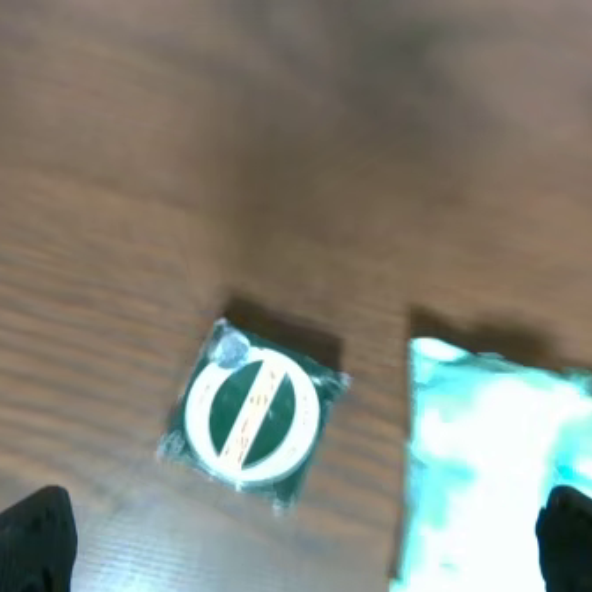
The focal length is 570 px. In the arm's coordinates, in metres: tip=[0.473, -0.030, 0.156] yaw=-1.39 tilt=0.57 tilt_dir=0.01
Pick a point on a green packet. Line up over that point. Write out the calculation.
Green packet: pixel (259, 393)
Going straight down, the gripper lands at: (260, 433)
Offset right in the image: about -0.001 m
Offset up in the image: about 0.017 m
Image right, in the arm's axes = (cos(yaw), sin(yaw)) = (cos(-1.39), sin(-1.39)) = (0.180, -0.984)
Image up, in the arm's axes = (-sin(yaw), cos(yaw)) = (0.984, 0.180)
Move = offset right * image right + offset up * image up = -0.001 * (0.180, -0.984) + 0.017 * (0.984, 0.180) = (0.017, 0.004) m
New position = tip + move = (0.473, -0.030) + (0.017, 0.004) = (0.490, -0.026) m
Distance to move = sqrt(0.017^2 + 0.004^2) = 0.017 m
Lined up before moving (within 0.02 m)? 0.017 < 0.02, so yes
